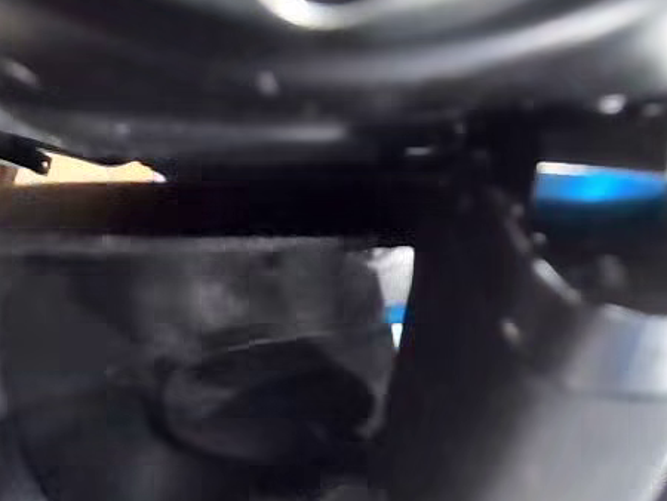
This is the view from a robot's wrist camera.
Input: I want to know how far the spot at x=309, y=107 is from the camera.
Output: 2 inches
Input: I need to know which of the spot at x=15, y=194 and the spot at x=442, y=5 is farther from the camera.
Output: the spot at x=15, y=194
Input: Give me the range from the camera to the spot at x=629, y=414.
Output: 2 inches
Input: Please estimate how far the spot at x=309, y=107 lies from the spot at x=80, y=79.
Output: 1 inch
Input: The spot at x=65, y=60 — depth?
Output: 2 inches
